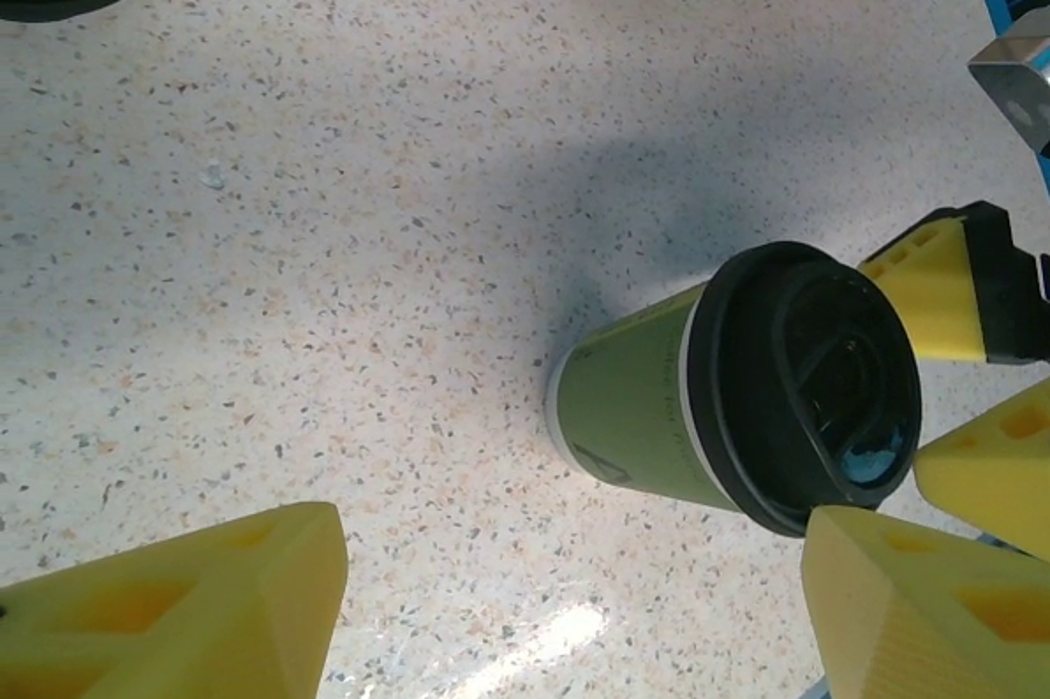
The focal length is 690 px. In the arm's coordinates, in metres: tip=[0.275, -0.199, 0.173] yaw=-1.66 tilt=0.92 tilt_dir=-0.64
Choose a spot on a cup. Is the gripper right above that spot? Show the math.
Cup: at (635, 397)
Where the gripper would land: (299, 503)
Error right in the image ≈ 0.082 m
Error up in the image ≈ 0.032 m
Image right, in the arm's axes = (cos(yaw), sin(yaw)) = (cos(-1.66), sin(-1.66)) = (-0.089, -0.996)
Image up, in the arm's axes = (-sin(yaw), cos(yaw)) = (0.996, -0.089)
Move = error right × image right + error up × image up = 0.082 × (-0.089, -0.996) + 0.032 × (0.996, -0.089) = (0.025, -0.085) m
Goal = tip + move = (0.275, -0.199) + (0.025, -0.085) = (0.300, -0.284) m
Distance to move = √(0.025² + (-0.085)²) = 0.089 m
Lined up (within 0.02 m)? 0.089 ≥ 0.02, so no
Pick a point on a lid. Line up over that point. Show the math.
Lid: at (811, 384)
Where the gripper would land: (299, 503)
Error right in the image ≈ 0.108 m
Error up in the image ≈ 0.034 m
Image right, in the arm's axes = (cos(yaw), sin(yaw)) = (cos(-1.66), sin(-1.66)) = (-0.089, -0.996)
Image up, in the arm's axes = (-sin(yaw), cos(yaw)) = (0.996, -0.089)
Move = error right × image right + error up × image up = 0.108 × (-0.089, -0.996) + 0.034 × (0.996, -0.089) = (0.024, -0.111) m
Goal = tip + move = (0.275, -0.199) + (0.024, -0.111) = (0.299, -0.310) m
Distance to move = √(0.024² + (-0.111)²) = 0.114 m
Already lined up (within 0.02 m)? 0.114 ≥ 0.02, so no
